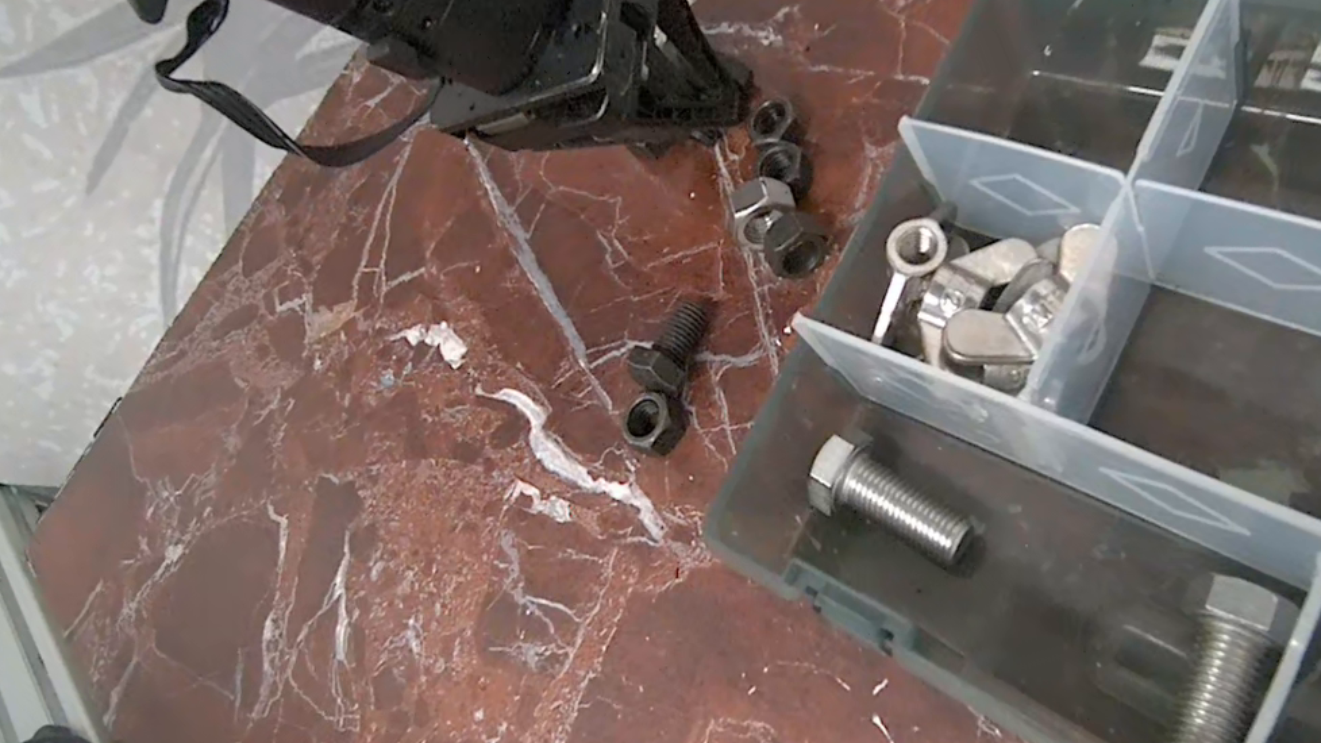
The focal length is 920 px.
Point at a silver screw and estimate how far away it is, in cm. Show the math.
Position in the image: (861, 485)
Endpoints: (812, 465), (972, 539)
Size in pixels = sqrt((972 - 812)^2 + (539 - 465)^2) = 176 px
Real size: about 5.2 cm
Depth = focal length * real size / size in pixels = 920 * 5.2 / 176 = 27.2 cm
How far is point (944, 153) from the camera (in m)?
0.273
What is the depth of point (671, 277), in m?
0.374
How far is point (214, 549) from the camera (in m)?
0.451
